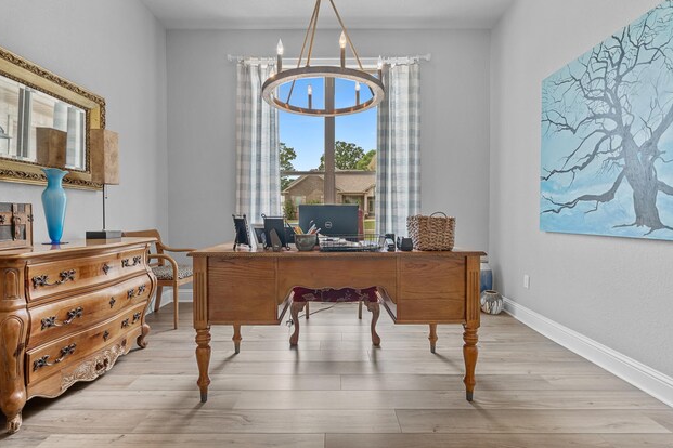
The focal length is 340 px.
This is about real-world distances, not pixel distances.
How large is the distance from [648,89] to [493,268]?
2369 mm

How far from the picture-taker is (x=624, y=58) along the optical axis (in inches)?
82.8

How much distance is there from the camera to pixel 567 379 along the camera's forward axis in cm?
210

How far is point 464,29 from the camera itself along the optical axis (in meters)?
3.96

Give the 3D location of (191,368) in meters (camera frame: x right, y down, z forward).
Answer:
(-0.95, 0.94, 2.25)

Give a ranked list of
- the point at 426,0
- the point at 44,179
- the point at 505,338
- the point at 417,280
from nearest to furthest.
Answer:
the point at 417,280, the point at 44,179, the point at 505,338, the point at 426,0

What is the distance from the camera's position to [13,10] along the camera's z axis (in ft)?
7.03

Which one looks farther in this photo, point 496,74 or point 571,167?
point 496,74

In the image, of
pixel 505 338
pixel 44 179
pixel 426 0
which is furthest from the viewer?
pixel 426 0

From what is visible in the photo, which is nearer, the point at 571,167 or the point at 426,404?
the point at 426,404

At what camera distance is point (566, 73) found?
104 inches

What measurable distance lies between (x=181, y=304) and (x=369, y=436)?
9.72 ft

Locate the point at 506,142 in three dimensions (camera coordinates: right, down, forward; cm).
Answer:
(180, -86, 363)

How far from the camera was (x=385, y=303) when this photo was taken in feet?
6.89

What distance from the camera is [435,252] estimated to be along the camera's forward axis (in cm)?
181

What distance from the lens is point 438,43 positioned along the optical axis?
3.97 meters

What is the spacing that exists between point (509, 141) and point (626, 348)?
2176 millimetres

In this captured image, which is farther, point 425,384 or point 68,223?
point 68,223

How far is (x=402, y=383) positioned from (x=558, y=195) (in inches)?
75.2

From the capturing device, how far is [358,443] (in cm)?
152

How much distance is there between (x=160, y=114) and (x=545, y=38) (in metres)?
3.92

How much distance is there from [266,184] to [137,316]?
1.98 metres

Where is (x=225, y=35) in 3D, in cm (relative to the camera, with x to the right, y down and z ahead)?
(-127, -218, 395)
